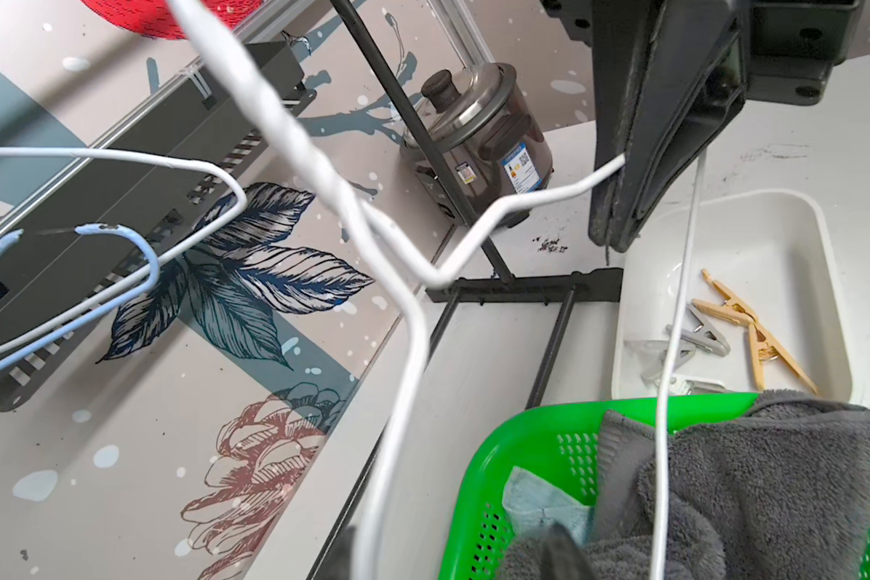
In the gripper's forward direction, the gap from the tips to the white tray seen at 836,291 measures 25.2 centimeters.
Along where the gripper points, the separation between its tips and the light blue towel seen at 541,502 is 20.5 centimeters.
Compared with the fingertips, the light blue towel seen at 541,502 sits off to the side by 7.2 centimeters to the right.
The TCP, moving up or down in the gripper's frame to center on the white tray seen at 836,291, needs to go 9.2 centimeters down.
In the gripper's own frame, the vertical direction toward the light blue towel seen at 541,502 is down.
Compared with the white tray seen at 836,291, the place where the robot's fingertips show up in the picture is lower.
